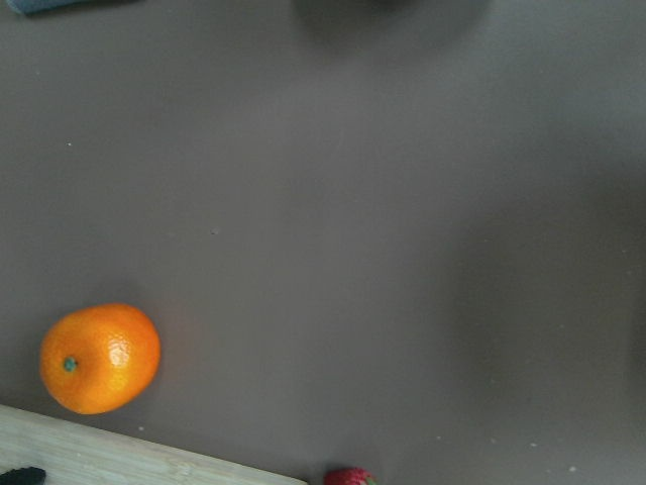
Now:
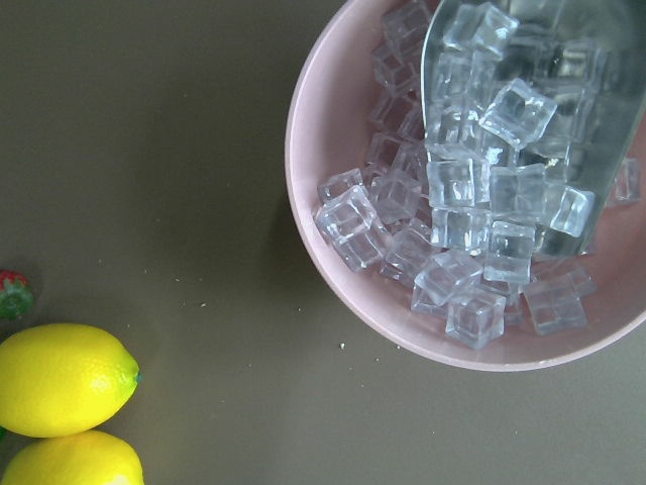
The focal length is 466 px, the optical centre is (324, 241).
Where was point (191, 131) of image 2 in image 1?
[504, 278]
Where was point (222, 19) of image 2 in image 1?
[506, 152]
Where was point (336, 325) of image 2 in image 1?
out of view
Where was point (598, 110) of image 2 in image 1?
out of view
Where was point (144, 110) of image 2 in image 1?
[446, 266]
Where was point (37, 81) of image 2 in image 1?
[326, 262]
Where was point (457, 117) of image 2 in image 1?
out of view
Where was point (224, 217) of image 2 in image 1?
[569, 364]
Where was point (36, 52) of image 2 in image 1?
[318, 233]
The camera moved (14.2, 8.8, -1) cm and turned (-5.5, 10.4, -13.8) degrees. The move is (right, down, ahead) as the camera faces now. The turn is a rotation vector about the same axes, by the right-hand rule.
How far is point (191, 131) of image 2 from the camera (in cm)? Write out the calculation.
In image 1: (504, 278)
Lens distortion: small
Corrected for the turn = (504, 278) rotated by (5.5, -10.4, 13.8) degrees = (404, 263)
Disparity in x = 404 - 191 = 213 px
Pixels from centre = 404 - 324 = 80 px
Depth = (focal length * move right - pixels from centre * move ahead) / disparity = (466 * 14.2 - 80 * (-1)) / 213 = (6617.2 - (-80)) / 213 = 6697.2 / 213 = 31.4 cm
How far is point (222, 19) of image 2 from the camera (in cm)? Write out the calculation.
In image 1: (506, 152)
Lens distortion: small
Corrected for the turn = (506, 152) rotated by (5.5, -10.4, 13.8) degrees = (437, 146)
Disparity in x = 437 - 222 = 215 px
Pixels from centre = 437 - 324 = 113 px
Depth = (focal length * move right - pixels from centre * move ahead) / disparity = (466 * 14.2 - 113 * (-1)) / 215 = (6617.2 - (-113)) / 215 = 6730.2 / 215 = 31.3 cm
